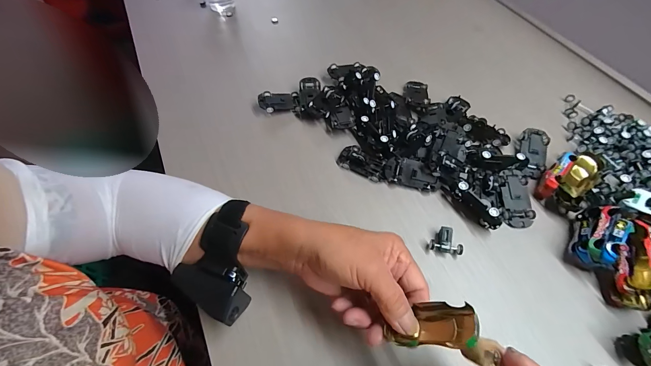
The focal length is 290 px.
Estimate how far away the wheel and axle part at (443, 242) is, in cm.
30.4
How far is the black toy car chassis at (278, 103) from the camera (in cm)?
40.1
